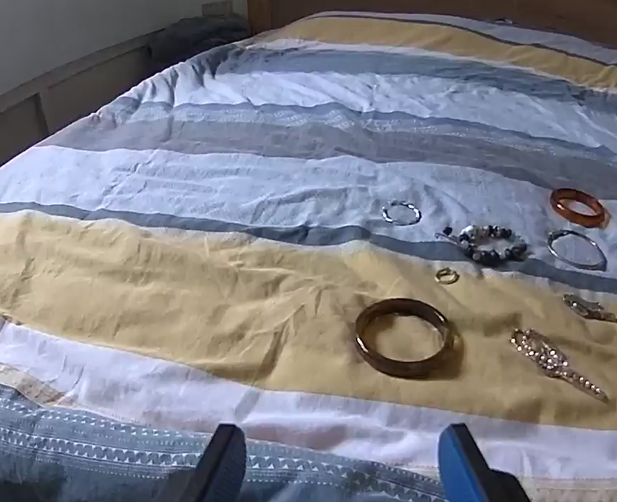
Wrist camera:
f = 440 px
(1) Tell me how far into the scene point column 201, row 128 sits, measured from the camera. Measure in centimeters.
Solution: 74.0
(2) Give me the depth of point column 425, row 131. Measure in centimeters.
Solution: 68.3
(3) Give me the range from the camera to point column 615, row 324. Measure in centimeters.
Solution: 31.9
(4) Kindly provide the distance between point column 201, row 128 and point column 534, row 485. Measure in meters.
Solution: 0.719
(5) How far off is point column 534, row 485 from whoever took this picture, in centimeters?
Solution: 20.0
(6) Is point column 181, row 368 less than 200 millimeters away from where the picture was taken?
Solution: No.
